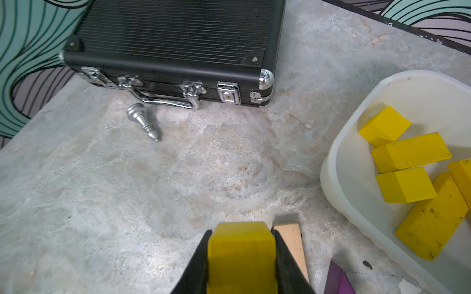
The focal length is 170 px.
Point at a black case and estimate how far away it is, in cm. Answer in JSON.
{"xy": [182, 50], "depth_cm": 20.7}
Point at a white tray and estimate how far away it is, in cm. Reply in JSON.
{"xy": [427, 96], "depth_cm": 17.4}
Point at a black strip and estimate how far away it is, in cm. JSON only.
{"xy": [404, 28], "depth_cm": 27.6}
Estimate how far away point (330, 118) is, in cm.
22.9
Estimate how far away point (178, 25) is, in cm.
22.0
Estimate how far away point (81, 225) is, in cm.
22.0
